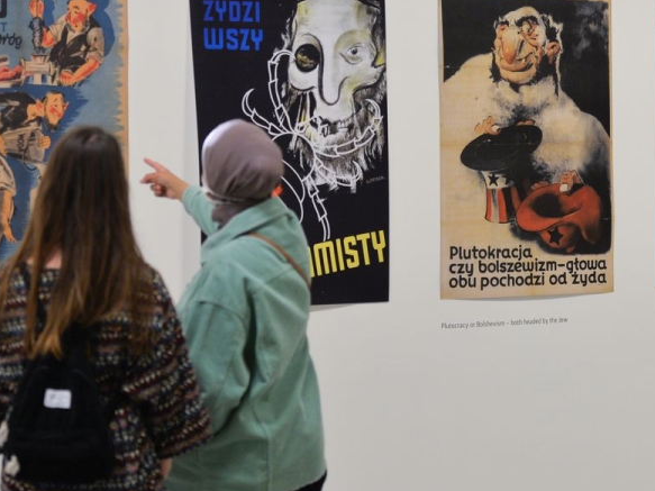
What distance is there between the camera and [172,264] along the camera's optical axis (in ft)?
10.1

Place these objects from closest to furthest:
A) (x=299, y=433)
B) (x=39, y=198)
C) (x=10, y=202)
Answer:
(x=39, y=198)
(x=299, y=433)
(x=10, y=202)

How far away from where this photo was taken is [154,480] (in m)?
1.91

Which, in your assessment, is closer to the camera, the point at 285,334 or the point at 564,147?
the point at 285,334

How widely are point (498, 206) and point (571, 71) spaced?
1.83ft

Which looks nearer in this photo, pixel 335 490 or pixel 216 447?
pixel 216 447

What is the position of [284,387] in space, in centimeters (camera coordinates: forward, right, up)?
(222, -10, -33)

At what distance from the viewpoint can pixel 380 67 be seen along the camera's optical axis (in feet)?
10.3

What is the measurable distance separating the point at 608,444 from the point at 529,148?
113cm

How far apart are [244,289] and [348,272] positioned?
3.72 ft

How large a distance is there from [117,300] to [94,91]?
132 centimetres

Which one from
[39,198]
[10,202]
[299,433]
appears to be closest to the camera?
[39,198]

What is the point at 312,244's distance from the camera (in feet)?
10.3

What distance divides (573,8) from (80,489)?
2369mm

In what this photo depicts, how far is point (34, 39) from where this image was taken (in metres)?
2.92

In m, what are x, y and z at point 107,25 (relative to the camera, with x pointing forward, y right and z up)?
(2.95, -0.68, 0.68)

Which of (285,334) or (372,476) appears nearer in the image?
(285,334)

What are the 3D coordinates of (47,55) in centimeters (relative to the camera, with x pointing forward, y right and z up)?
(292, -85, 58)

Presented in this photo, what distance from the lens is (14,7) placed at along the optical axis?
290 centimetres

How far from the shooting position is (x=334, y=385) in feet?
10.5

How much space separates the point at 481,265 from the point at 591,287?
1.44 ft

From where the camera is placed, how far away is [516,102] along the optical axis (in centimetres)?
327

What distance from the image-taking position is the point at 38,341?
5.83 feet
